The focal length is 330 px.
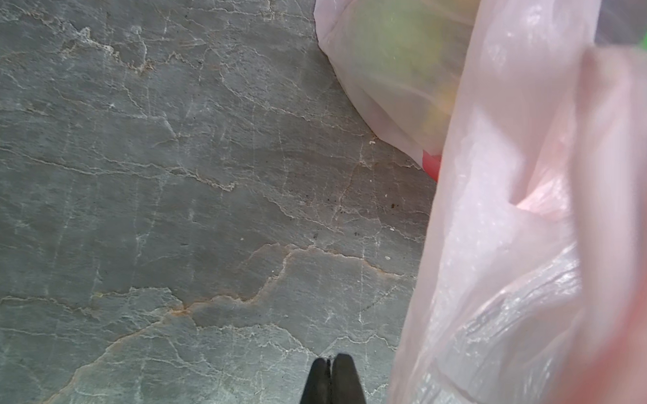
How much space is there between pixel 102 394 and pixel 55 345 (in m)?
0.030

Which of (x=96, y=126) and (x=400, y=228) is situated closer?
(x=96, y=126)

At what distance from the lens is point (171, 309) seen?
0.174 m

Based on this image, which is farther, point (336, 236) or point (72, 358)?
point (336, 236)

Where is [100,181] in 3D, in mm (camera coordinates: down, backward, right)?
(-10, -173, -115)

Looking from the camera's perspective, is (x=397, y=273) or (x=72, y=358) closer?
(x=72, y=358)

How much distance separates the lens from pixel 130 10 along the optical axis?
0.634ft

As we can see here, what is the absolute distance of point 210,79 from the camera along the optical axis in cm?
20.2

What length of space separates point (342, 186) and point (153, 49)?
137 millimetres

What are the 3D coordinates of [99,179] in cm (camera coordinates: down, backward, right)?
(-1.1, -17.3, -11.6)

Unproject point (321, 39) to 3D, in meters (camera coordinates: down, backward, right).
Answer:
(-0.110, -0.233, -0.001)

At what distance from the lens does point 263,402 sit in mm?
180

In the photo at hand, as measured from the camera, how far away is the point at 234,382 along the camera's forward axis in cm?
17.8

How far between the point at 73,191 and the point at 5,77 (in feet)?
0.206

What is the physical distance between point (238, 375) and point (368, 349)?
3.07 inches

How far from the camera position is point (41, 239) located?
16.1cm

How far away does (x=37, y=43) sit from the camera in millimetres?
174

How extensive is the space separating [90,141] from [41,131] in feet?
0.070

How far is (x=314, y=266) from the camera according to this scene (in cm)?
20.3

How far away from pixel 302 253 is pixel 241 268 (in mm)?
37

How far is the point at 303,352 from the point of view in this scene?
192mm
